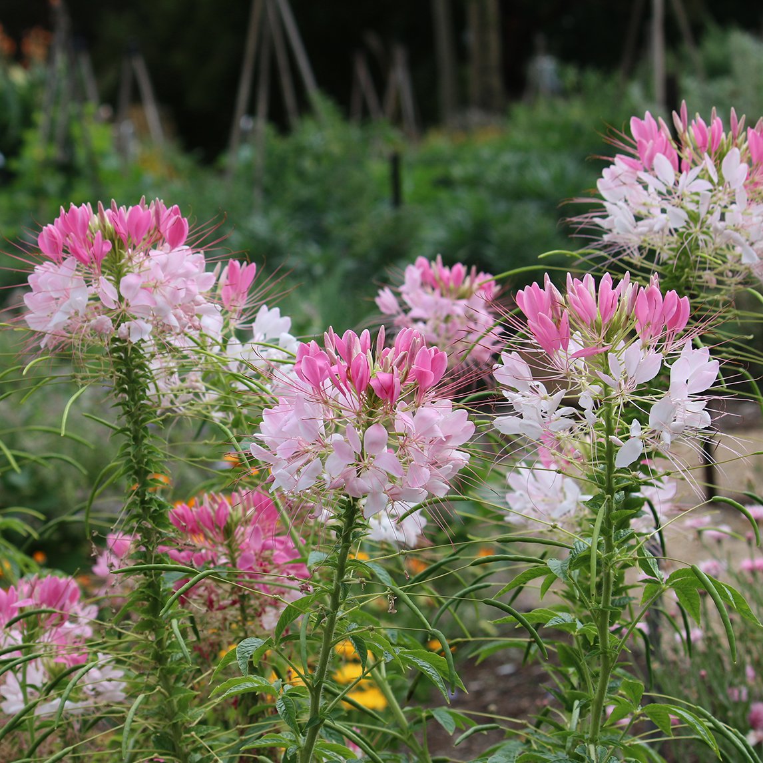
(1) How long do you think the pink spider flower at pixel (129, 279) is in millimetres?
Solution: Estimated 163 millimetres.
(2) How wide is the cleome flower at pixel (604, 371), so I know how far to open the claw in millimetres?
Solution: Just about 151 millimetres.
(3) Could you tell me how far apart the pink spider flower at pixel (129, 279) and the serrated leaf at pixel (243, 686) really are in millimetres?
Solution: I get 307 millimetres.
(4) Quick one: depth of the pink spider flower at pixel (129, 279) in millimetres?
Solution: It's about 936 millimetres away.
